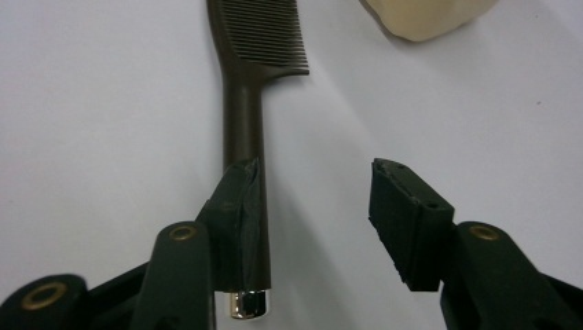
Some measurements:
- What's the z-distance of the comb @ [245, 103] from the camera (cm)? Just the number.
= 14.0
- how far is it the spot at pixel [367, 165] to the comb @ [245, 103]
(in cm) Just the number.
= 6.9
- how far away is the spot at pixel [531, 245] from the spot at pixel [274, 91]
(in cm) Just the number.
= 15.8
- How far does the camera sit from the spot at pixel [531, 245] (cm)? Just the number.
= 15.6
